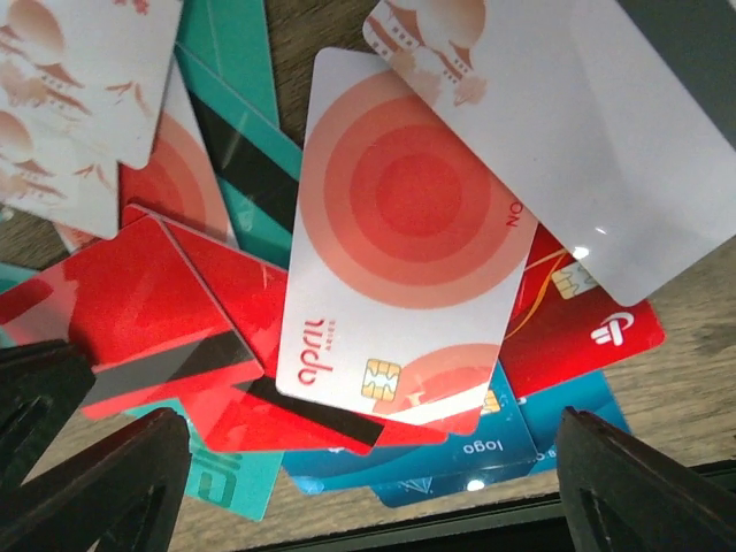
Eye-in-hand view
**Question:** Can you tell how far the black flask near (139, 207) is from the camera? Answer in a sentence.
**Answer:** I can't find the black flask in this picture.

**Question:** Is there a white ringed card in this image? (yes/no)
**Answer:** Yes.

